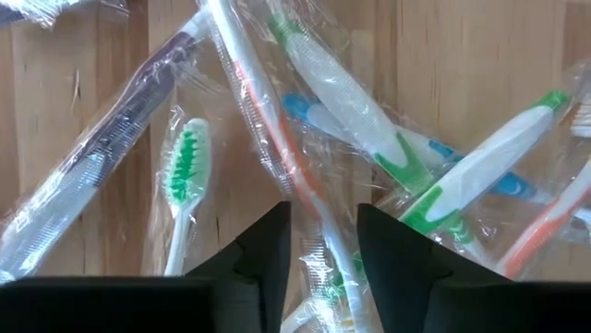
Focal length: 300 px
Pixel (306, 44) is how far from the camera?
About 10.8cm.
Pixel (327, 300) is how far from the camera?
About 11.4cm.
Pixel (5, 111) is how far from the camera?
About 10.0cm.
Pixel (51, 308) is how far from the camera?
About 3.5cm.
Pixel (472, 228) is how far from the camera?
About 12.2cm.
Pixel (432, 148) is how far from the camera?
About 11.6cm.
